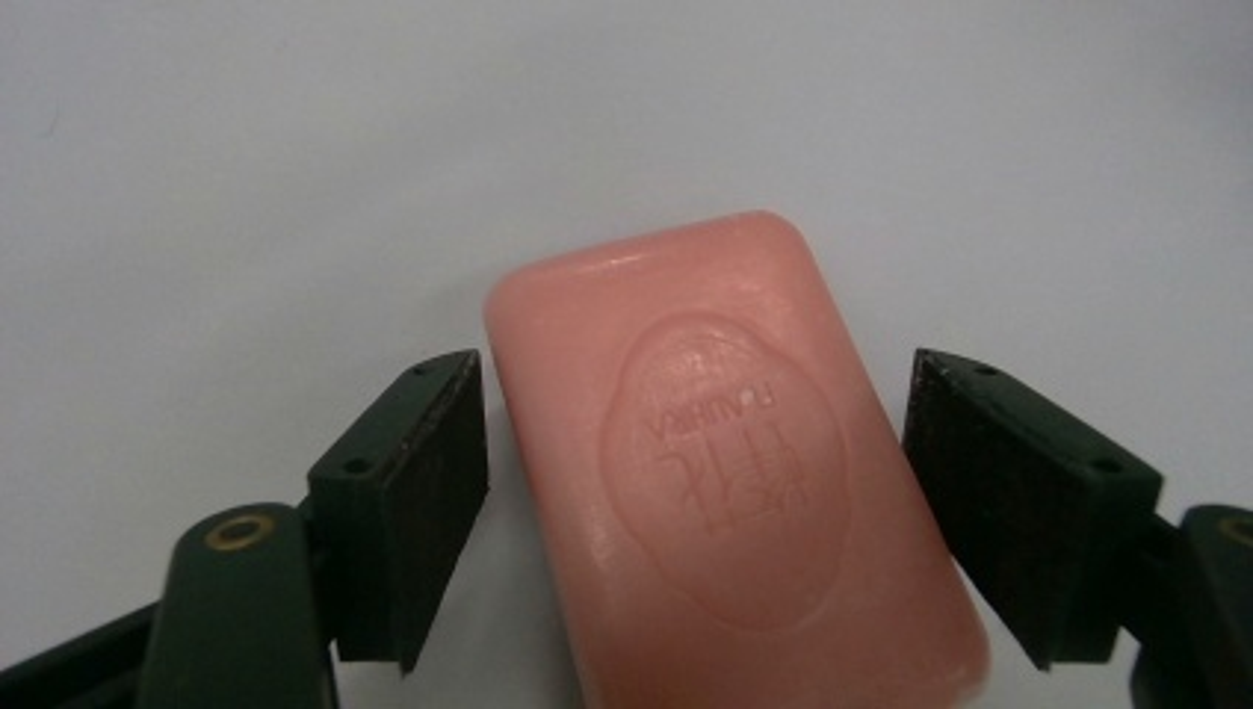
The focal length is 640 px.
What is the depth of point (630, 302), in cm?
9.5
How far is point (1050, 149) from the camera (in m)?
0.145
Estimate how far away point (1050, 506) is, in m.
0.068
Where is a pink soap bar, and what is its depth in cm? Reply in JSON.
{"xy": [758, 586], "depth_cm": 8.2}
